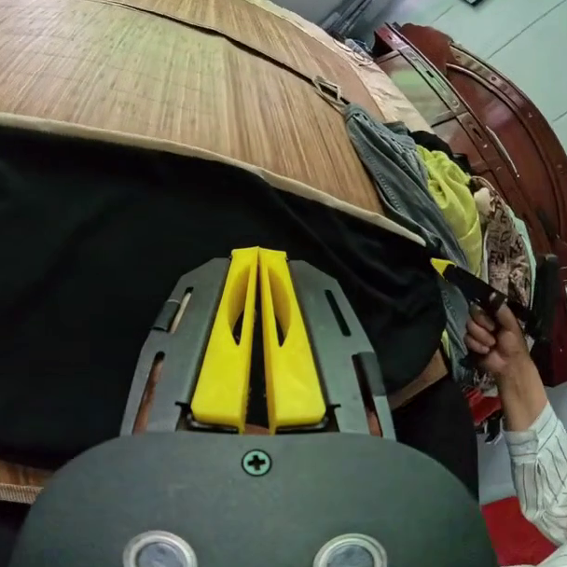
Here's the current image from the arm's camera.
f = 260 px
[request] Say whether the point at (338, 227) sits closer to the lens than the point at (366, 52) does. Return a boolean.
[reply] True
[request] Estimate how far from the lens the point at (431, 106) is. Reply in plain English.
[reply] I'd estimate 1.49 m.
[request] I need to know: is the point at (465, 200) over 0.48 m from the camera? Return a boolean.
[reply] True
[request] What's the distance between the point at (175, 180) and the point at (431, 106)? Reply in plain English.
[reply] That's roughly 2.05 m.
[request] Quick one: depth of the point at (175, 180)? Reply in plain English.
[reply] Around 0.31 m.
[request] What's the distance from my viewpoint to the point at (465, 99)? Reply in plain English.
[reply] 1.41 m or so.
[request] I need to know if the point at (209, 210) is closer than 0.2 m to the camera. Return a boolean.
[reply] False
